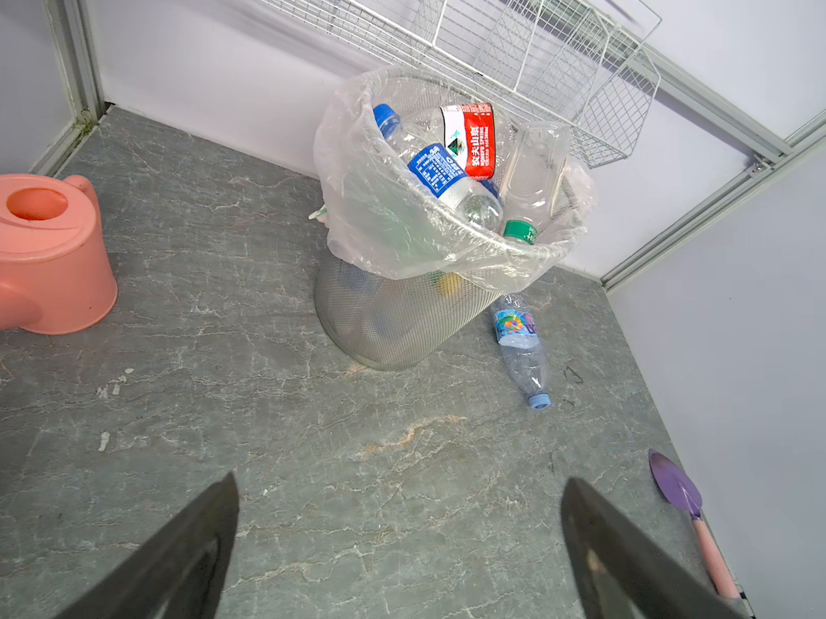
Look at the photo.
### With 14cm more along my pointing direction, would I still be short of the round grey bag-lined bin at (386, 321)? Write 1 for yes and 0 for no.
1

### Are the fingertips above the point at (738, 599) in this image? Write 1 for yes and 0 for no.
1.

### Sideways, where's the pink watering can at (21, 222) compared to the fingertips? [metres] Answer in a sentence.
Measured left/right from the fingertips, the pink watering can at (21, 222) sits 0.313m to the left.

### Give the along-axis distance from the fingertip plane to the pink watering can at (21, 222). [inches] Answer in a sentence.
Along the gripper's pointing direction, the pink watering can at (21, 222) lies ahead of the fingertips by 9.1in.

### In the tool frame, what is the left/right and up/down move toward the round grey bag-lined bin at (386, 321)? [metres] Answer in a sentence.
The alignment correction needed for the round grey bag-lined bin at (386, 321) in the gripper's frame is 0.003m to the left and 0.116m down.

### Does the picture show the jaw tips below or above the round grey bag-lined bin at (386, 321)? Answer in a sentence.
The jaw tips appear below the round grey bag-lined bin at (386, 321) in the picture.

